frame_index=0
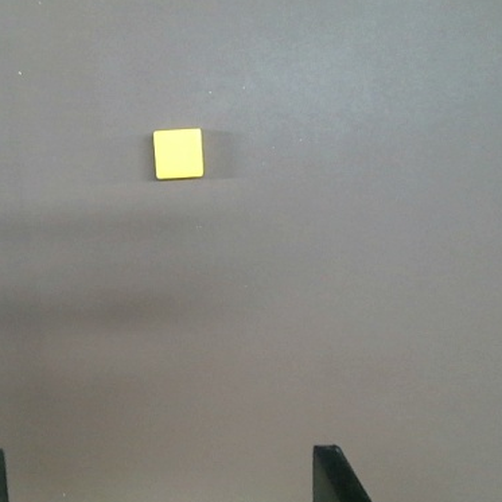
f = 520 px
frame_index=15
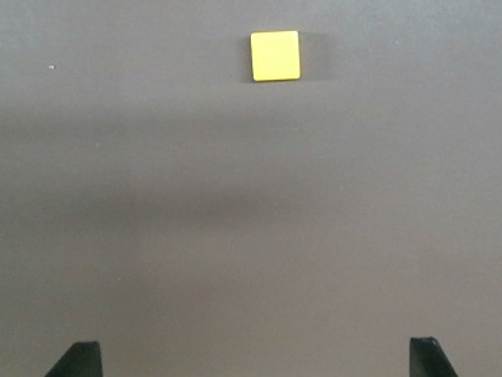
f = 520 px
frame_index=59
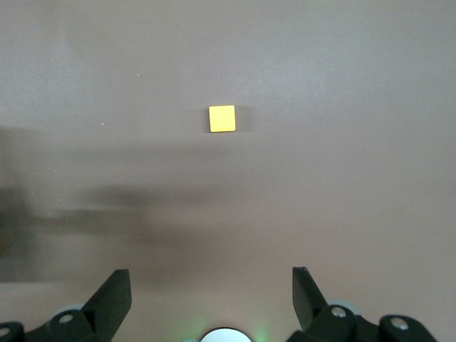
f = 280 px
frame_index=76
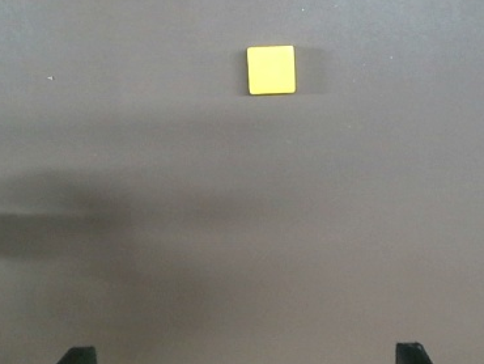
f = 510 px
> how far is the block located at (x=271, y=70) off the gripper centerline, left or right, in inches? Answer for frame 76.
0.2 right
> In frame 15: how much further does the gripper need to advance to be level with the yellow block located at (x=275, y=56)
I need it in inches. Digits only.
16.4
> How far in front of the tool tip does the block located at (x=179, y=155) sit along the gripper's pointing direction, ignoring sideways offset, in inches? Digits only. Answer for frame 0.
16.3
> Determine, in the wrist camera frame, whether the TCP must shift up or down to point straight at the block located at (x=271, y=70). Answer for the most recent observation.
up
